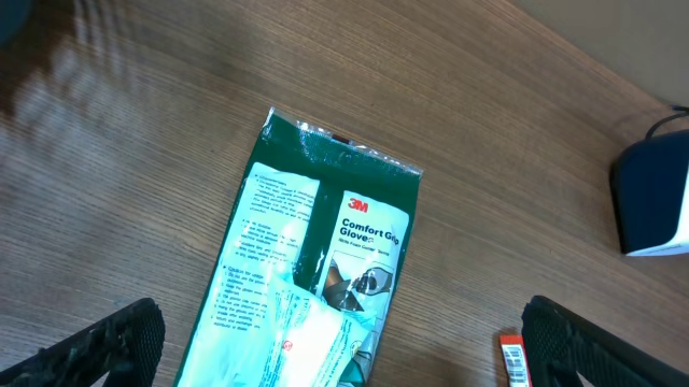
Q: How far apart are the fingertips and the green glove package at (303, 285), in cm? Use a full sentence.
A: The separation between the fingertips and the green glove package measures 15.5 cm.
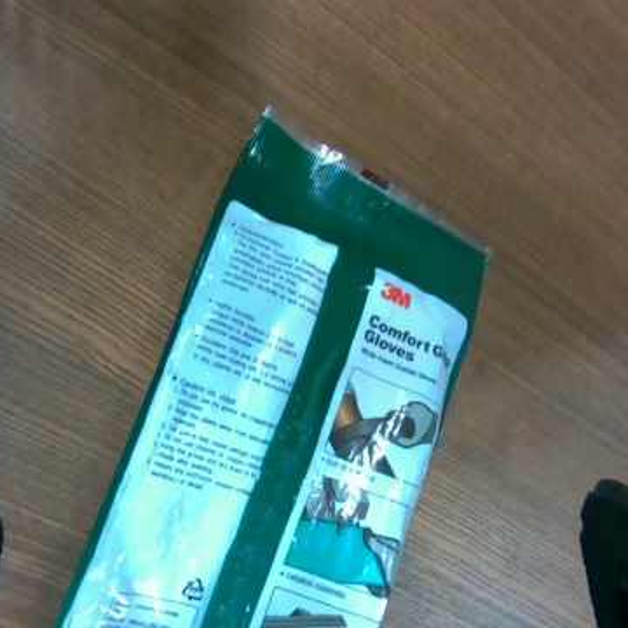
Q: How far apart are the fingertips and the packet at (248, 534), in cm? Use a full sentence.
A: The separation between the fingertips and the packet measures 13.7 cm.
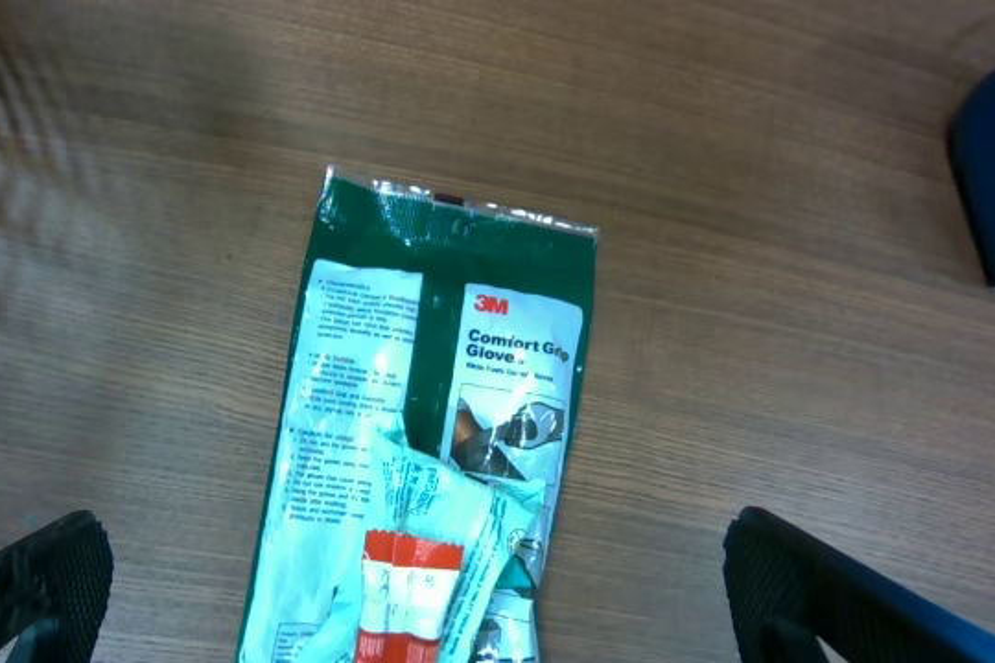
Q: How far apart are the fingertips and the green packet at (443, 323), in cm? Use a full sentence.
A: The separation between the fingertips and the green packet measures 18.2 cm.
